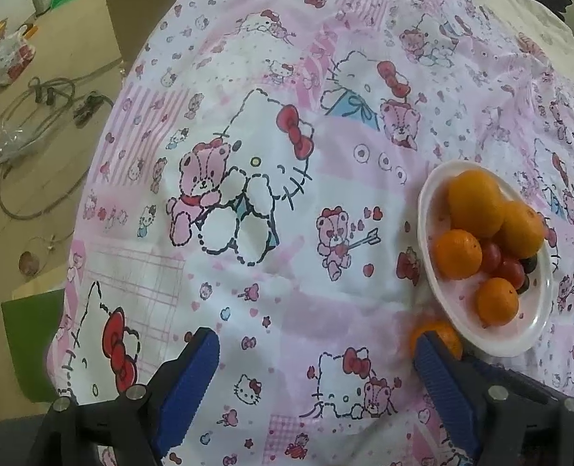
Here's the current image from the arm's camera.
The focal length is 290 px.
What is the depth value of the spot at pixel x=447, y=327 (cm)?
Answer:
Estimated at 18.1 centimeters.
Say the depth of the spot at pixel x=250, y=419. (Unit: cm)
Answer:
Roughly 15.2 centimeters from the viewpoint.
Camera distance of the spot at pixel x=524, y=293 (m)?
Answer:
I'd say 0.227 meters.
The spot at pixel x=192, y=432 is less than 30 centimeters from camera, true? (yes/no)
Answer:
Yes.
